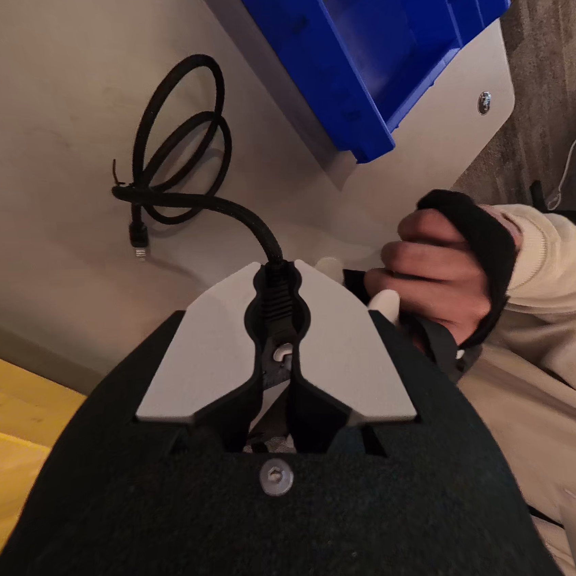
Query: Which one's nearer, the yellow bin at x=6, y=401 or the spot at pixel x=155, y=295?
A. the yellow bin at x=6, y=401
B. the spot at pixel x=155, y=295
Result: A
Query: Range to the grey table at x=42, y=65?
A. 0.115 meters
B. 0.220 meters
Result: B
Query: Is the spot at pixel x=130, y=550 nearer to the camera than the spot at pixel x=156, y=93, or the other way round?
A. the spot at pixel x=130, y=550
B. the spot at pixel x=156, y=93
Result: A
Query: How far is the spot at pixel x=540, y=161 from where the picture was taken?
A. 0.439 meters
B. 3.654 meters
C. 0.890 meters
D. 1.803 meters
Result: D
